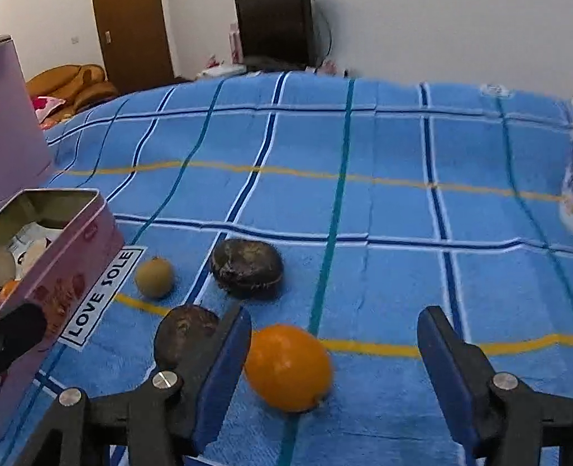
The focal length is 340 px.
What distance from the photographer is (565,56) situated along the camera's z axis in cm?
69.0

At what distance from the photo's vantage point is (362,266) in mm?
203

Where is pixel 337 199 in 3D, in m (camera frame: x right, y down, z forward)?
(0.039, -0.025, 0.260)

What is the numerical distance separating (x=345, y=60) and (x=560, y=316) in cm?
169.7

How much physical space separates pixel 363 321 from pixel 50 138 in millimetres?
581

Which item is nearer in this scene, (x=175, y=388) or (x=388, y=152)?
(x=175, y=388)

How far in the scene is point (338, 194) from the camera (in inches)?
10.42

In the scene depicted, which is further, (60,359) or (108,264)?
(108,264)

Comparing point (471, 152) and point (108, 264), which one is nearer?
point (108, 264)

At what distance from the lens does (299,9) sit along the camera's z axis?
4.807ft

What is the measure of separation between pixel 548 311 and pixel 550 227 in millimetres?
96

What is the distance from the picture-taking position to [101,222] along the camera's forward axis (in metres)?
0.233

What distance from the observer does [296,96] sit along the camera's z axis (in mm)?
333

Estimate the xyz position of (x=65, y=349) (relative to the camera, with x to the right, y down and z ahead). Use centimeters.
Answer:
(-14.6, 7.5, 17.9)

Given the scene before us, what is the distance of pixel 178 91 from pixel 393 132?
0.270 m

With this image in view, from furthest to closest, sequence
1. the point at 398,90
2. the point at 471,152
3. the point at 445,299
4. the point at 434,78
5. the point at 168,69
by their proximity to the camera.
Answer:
the point at 168,69 → the point at 434,78 → the point at 398,90 → the point at 471,152 → the point at 445,299

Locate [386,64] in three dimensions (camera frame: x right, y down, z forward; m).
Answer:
(0.431, -0.756, 1.356)

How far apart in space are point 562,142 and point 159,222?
370 millimetres

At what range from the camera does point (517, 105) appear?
0.852ft

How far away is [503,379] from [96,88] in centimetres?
387.3

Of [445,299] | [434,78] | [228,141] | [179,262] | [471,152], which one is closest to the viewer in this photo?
[445,299]

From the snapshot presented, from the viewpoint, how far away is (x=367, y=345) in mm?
160

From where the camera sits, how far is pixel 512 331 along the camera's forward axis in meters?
0.142
